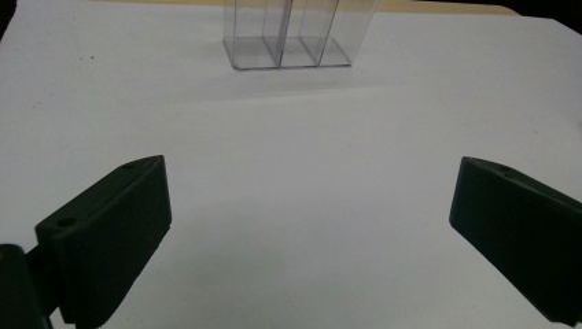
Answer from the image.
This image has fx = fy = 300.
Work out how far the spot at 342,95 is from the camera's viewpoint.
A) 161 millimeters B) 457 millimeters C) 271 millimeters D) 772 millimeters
C
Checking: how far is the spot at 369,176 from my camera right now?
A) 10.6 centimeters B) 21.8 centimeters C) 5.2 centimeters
B
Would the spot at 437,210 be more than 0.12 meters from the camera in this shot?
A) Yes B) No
A
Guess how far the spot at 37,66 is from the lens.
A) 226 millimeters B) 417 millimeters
A
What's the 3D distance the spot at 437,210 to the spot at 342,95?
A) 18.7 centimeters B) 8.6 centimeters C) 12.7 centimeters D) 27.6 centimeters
C
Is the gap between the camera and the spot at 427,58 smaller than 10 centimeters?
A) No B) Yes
A
